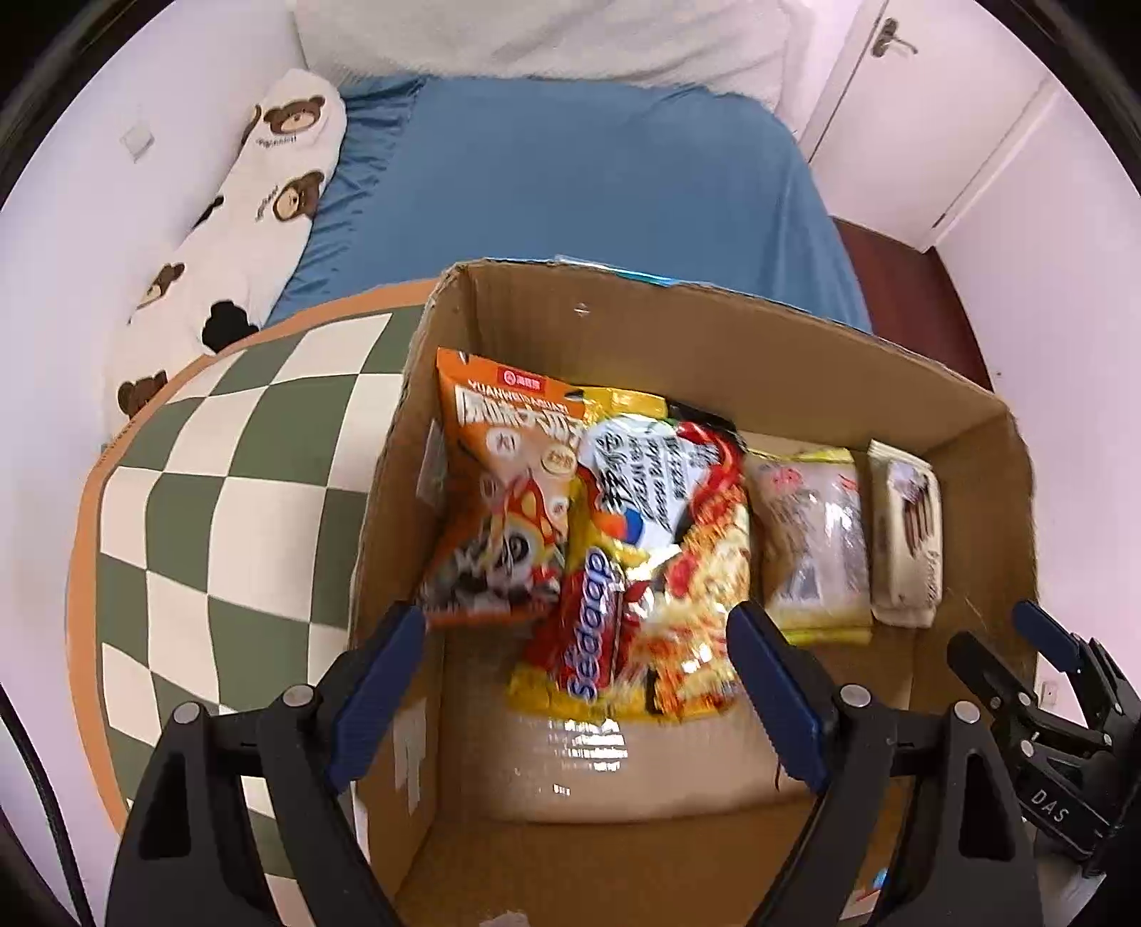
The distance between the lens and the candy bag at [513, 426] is 163 millimetres.
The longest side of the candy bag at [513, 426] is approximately 105 millimetres.
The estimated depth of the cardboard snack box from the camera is 188 millimetres.
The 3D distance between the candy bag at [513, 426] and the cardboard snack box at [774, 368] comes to 126 millimetres.
